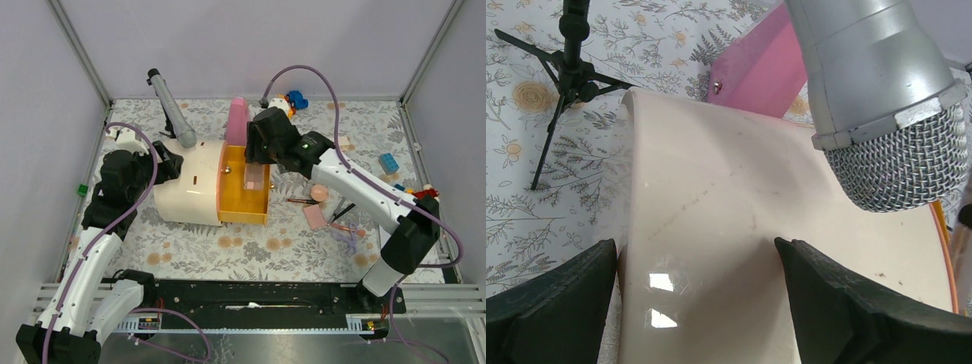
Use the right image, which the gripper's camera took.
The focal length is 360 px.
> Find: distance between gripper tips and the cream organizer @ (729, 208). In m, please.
0.020 meters.
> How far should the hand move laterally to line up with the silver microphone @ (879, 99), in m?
Right by 0.054 meters.
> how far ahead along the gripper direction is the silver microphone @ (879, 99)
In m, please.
0.011 meters.
